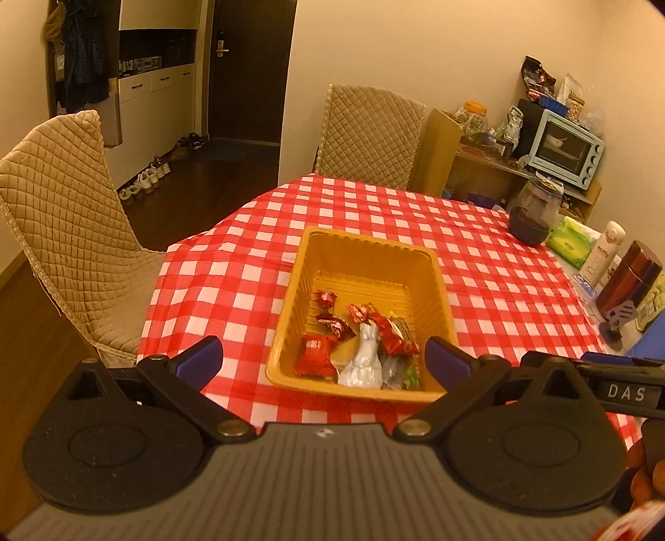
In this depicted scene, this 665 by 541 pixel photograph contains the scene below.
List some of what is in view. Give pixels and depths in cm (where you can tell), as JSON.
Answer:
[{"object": "brown flask", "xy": [627, 279]}, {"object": "white bottle", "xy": [603, 249]}, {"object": "green tissue pack", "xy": [571, 244], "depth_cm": 67.1}, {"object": "yellow plastic tray", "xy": [365, 240], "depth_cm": 48.3}, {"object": "toaster oven", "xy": [565, 148], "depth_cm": 110.2}, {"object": "dark glass jar", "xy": [533, 216]}]

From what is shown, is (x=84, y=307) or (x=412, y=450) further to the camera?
(x=84, y=307)

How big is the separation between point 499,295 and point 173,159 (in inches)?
109.52

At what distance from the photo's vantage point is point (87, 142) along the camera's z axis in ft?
2.098

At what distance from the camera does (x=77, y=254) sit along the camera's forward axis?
2.150 feet

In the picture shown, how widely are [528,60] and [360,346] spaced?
171.0cm

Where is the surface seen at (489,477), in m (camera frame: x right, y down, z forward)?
(0.030, 0.039, 0.040)

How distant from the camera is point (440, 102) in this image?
4.354 feet

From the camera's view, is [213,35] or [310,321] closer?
[310,321]

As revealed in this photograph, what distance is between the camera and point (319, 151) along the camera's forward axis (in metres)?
1.311

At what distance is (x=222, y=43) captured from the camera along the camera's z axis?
2472mm

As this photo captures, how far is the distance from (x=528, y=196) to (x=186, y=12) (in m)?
3.040

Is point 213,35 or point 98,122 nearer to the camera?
point 98,122

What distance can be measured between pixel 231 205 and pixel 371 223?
1.668 meters

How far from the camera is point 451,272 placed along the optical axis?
55.9cm

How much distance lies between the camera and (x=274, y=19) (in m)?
2.297

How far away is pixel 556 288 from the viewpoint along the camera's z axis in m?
0.568

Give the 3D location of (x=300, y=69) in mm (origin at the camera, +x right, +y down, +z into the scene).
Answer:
(-114, -946, 1304)
